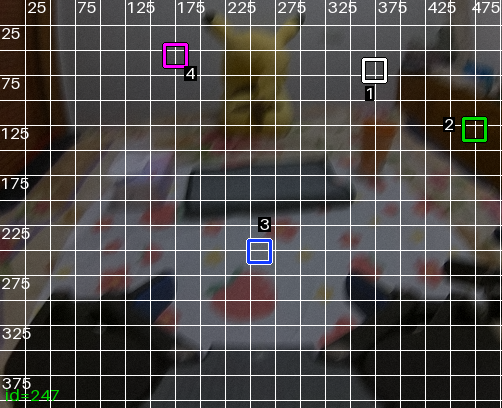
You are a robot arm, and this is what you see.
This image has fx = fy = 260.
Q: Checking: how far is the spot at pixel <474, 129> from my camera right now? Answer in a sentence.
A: I'd estimate 101.7 cm.
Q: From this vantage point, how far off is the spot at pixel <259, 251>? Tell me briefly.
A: 36.3 cm, roughly.
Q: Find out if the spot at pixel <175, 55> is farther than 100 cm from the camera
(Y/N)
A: Y.
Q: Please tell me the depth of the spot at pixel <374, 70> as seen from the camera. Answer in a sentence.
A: The camera is 164.5 cm from the spot at pixel <374, 70>.
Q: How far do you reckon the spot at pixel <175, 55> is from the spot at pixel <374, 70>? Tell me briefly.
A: Close to 143.7 cm.
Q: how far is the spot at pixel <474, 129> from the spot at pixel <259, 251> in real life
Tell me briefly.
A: Best guess: 146.7 cm.
